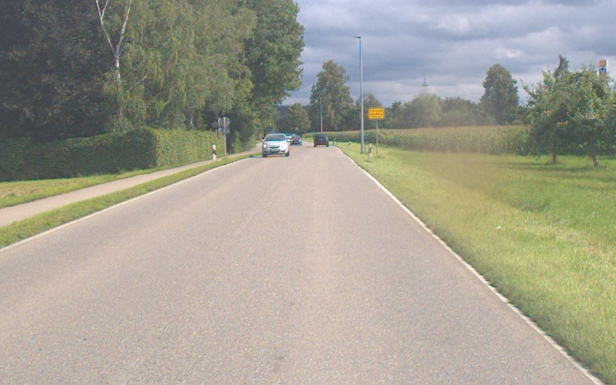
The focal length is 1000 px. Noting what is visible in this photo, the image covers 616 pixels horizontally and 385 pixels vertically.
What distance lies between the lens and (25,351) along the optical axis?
282 inches

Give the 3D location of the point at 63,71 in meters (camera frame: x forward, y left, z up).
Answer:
(64.16, 15.65, 7.42)

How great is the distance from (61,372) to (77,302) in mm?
2699

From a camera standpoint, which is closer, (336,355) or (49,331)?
(336,355)

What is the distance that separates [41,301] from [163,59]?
2393 inches

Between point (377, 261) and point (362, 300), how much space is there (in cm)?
279

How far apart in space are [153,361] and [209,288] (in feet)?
10.2

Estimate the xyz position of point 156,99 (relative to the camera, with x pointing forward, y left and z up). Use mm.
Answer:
(67152, 10159, 5966)

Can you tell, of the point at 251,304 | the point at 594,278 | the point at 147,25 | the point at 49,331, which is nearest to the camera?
the point at 49,331

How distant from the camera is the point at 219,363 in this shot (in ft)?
22.2

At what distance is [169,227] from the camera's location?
1630cm

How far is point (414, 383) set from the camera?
6148 millimetres

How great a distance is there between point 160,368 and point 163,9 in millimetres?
62233

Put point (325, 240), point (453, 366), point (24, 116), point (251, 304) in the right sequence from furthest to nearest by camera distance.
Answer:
1. point (24, 116)
2. point (325, 240)
3. point (251, 304)
4. point (453, 366)

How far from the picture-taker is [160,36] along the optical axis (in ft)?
237

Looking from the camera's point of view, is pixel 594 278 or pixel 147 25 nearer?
pixel 594 278

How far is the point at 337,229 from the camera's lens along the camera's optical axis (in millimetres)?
15721

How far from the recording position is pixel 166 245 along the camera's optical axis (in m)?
13.7

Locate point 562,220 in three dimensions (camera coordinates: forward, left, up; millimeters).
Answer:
(17951, -4619, -485)

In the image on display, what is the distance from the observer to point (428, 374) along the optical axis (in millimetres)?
6336

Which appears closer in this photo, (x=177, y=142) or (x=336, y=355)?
(x=336, y=355)

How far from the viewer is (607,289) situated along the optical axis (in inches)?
379

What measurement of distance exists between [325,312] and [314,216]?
9371 millimetres
